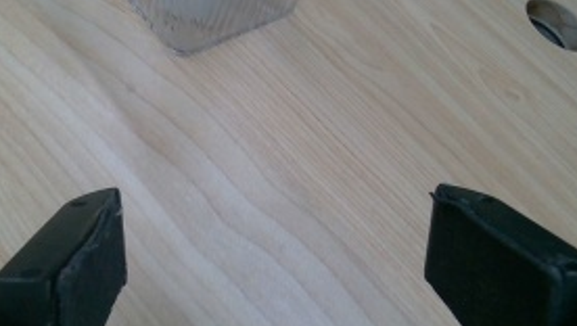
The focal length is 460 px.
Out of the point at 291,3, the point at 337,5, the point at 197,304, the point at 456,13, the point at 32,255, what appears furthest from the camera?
the point at 456,13

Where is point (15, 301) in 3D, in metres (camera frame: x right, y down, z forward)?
(-0.039, 0.020, 0.060)

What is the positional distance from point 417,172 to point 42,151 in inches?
6.46

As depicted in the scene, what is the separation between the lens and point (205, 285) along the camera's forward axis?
16.0 centimetres

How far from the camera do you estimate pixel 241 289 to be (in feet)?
0.54

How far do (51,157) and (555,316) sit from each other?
0.525 ft

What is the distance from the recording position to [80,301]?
0.223ft

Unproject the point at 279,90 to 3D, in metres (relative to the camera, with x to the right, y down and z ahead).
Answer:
(-0.005, -0.034, 0.218)

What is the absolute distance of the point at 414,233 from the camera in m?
0.20

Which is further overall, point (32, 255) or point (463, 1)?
point (463, 1)

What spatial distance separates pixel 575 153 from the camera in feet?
0.89

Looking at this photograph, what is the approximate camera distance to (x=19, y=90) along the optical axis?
0.563 feet

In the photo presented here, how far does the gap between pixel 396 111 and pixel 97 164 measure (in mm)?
148

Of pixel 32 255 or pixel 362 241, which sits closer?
pixel 32 255

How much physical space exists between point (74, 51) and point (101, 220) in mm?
137

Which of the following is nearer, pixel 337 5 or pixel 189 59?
pixel 189 59

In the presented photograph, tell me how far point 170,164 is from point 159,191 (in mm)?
13

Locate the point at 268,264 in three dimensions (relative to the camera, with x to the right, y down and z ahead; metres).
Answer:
(-0.008, 0.039, 0.173)

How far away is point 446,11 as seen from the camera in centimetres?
29.9

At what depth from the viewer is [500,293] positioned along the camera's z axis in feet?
0.26

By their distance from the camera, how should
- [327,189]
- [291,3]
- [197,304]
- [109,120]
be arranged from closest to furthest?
1. [197,304]
2. [109,120]
3. [327,189]
4. [291,3]

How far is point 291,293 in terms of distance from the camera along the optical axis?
0.559 feet
